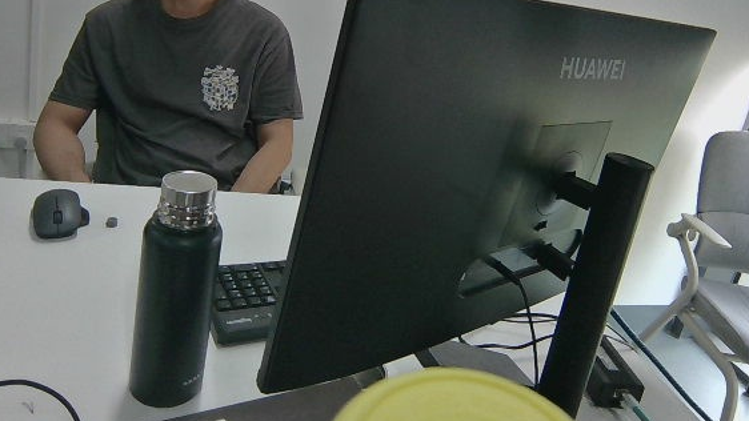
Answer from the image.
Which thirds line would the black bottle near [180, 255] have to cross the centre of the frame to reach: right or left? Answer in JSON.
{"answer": "right"}

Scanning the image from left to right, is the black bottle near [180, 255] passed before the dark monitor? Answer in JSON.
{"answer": "yes"}

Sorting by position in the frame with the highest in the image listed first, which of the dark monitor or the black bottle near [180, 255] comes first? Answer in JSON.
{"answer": "the dark monitor"}

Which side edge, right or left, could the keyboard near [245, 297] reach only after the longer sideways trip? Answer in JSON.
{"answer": "right"}

